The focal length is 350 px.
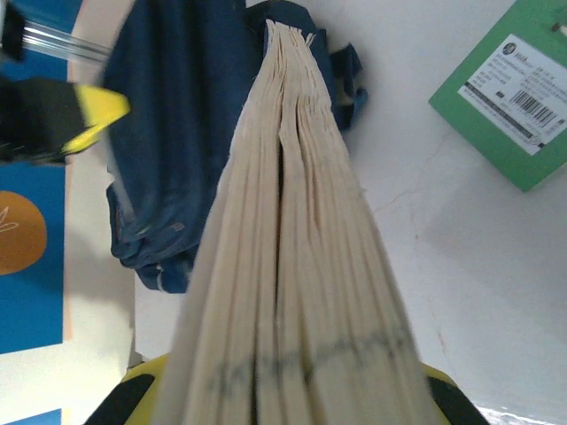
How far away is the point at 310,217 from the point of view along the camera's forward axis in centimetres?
7.3

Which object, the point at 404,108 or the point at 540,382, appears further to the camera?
the point at 404,108

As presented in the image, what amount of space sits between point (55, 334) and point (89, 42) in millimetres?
645

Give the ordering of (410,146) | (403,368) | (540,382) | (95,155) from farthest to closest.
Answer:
1. (95,155)
2. (410,146)
3. (540,382)
4. (403,368)

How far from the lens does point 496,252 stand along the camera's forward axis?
0.221 metres

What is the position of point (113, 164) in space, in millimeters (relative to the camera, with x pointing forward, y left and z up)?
(310, 150, 42)

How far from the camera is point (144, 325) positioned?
70.2 cm

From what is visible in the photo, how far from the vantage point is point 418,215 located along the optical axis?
26.2 centimetres

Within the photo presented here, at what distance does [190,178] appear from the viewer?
30.3 centimetres

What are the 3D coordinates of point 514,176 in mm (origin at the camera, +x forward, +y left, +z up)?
(204, -139, 20)

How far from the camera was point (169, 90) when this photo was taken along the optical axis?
1.004 ft

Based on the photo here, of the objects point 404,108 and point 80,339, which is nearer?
point 404,108

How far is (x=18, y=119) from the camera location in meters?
0.269

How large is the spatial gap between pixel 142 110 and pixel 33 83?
0.081 metres

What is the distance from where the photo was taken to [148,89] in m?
0.298

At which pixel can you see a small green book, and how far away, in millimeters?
(508, 89), 206 millimeters

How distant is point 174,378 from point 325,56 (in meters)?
0.299

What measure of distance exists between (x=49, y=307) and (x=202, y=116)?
62.0cm
